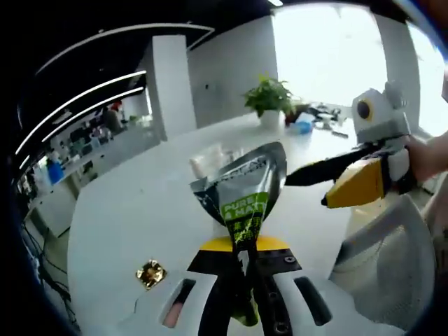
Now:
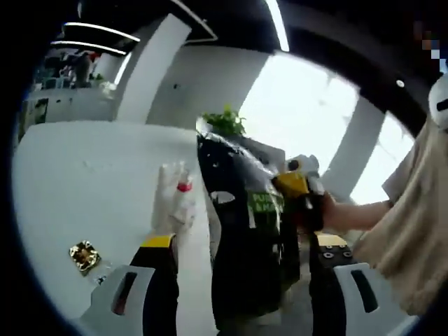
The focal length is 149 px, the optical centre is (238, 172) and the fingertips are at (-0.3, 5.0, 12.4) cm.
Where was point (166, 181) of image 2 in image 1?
[204, 174]
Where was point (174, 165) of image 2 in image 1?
[210, 154]
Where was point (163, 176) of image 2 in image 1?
[198, 170]
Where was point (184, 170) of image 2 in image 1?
[224, 154]
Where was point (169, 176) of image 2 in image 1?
[205, 169]
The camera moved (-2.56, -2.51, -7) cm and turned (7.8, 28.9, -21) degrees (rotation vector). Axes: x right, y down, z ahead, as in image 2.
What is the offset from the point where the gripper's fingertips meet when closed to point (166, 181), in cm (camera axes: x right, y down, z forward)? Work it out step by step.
In image 1: (204, 174)
Lens distortion: too large to triangulate
Estimated depth ≈ 23.7 cm
Right of the camera ≈ -12.5 cm
Down from the camera ≈ 1.6 cm
Offset = (right, down, depth) − fingertips = (-12.5, 1.6, 23.7) − (-0.3, 5.0, 12.4) = (-12.2, -3.4, 11.3) cm
Between the fingers? no
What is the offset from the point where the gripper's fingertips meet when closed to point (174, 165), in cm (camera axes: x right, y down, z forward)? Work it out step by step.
In image 1: (210, 154)
Lens distortion: small
With the camera's turn undone = (210, 154) rotated by (-7.8, -28.9, 21) degrees = (126, 145)
Disparity in x = 126 − 174 = -48 px
Pixels from centre = 126 − 238 = -112 px
Depth = (focal length × move right − pixels from centre × move ahead) / disparity = (149 × (-2.56) − (-112) × (-7)) / (-48) = (-381.44 − 784) / (-48) = -1165.44 / (-48) = 24.3 cm
Right of the camera ≈ -11.1 cm
Down from the camera ≈ -1.2 cm
Offset = (right, down, depth) − fingertips = (-11.1, -1.2, 24.3) − (-0.3, 5.0, 12.4) = (-10.8, -6.2, 11.9) cm
Between the fingers? no
